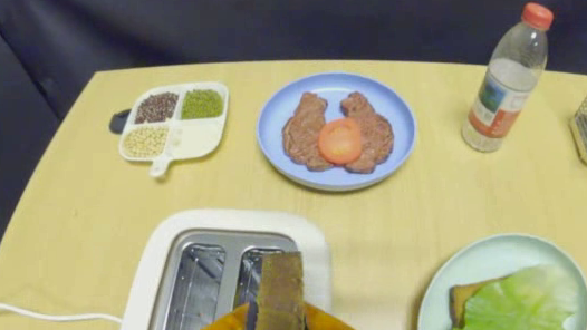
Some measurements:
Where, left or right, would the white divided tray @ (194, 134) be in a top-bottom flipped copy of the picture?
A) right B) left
B
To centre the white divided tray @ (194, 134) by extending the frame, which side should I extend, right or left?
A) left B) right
A
